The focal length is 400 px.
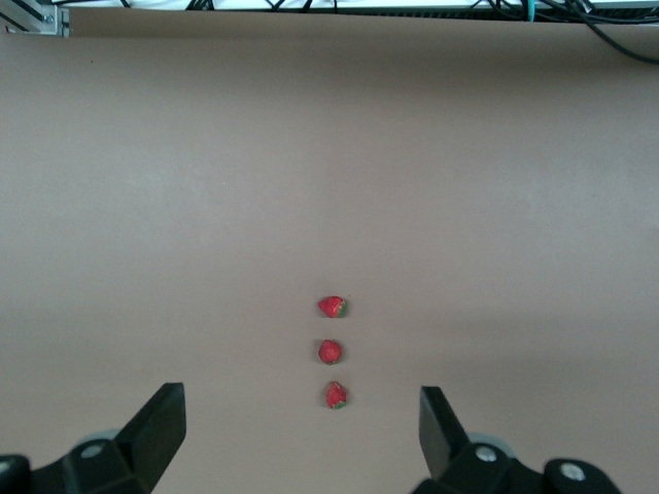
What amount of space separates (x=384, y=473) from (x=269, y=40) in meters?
0.655

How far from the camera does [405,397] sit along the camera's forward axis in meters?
0.581

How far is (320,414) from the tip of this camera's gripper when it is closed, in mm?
459

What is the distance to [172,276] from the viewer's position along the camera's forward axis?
0.584m

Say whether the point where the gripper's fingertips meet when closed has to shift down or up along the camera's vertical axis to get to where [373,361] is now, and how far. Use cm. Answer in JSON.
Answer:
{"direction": "down", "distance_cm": 10.5}

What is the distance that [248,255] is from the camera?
0.581 m

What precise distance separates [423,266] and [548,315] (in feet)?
0.640

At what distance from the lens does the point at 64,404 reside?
0.591 metres

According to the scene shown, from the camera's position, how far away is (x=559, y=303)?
0.574 metres

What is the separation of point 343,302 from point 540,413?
13.09 inches

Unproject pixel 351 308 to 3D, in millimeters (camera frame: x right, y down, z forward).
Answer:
(28, 87, 580)

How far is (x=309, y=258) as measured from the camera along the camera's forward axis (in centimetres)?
58.0

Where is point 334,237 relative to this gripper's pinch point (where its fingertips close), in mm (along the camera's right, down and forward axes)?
(14, -76, 414)

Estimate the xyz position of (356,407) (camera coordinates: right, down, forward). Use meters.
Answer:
(0.036, 0.233, 0.583)

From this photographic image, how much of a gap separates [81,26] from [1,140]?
206 millimetres

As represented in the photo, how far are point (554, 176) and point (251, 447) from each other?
59.3 cm

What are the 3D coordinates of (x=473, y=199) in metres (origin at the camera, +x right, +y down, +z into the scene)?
(0.203, -0.071, 0.572)

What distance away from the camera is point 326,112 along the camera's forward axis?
57.3cm

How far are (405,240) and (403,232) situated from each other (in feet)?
0.040

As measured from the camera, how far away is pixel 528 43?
566 millimetres

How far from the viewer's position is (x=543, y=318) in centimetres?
57.5

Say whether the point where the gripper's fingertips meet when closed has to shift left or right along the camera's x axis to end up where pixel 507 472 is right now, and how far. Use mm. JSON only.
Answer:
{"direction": "right", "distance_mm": 54}
